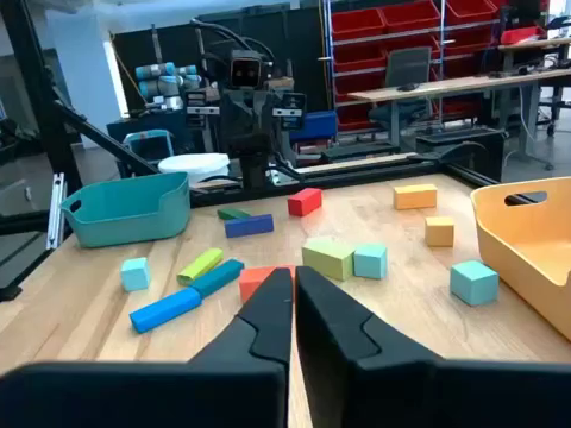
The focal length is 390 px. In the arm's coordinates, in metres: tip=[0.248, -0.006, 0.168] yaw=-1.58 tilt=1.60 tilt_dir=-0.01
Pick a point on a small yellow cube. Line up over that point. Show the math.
Small yellow cube: pixel (438, 231)
Spot straight below the gripper: below the image
Error right in the image ≈ 0.194 m
Error up in the image ≈ 0.350 m
Image right, in the arm's axes = (cos(yaw), sin(yaw)) = (cos(-1.58), sin(-1.58)) = (-0.009, -1.000)
Image up, in the arm's axes = (-sin(yaw), cos(yaw)) = (1.000, -0.009)
Move = error right × image right + error up × image up = 0.194 × (-0.009, -1.000) + 0.350 × (1.000, -0.009) = (0.348, -0.197) m
New position = tip + move = (0.248, -0.006) + (0.348, -0.197) = (0.596, -0.203) m
Length of the move = √(0.348² + (-0.197)²) = 0.400 m
Lined up already (within 0.02 m)? 0.400 ≥ 0.02, so no
